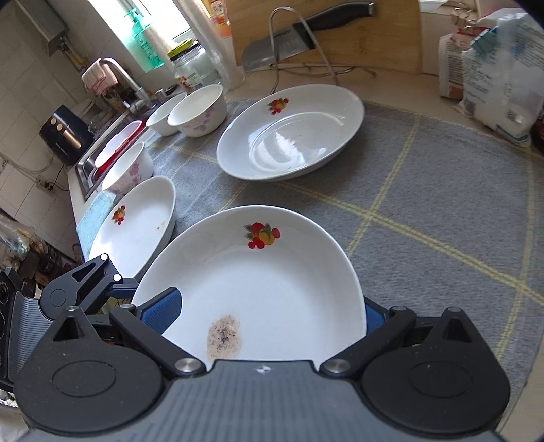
Measured from the camera, the mat @ (442,190) is 0.179 metres away.
Measured from the camera, the spot at (448,86) is 0.214 metres away.
Measured from the camera, the spot at (251,43) is 0.357 metres away.
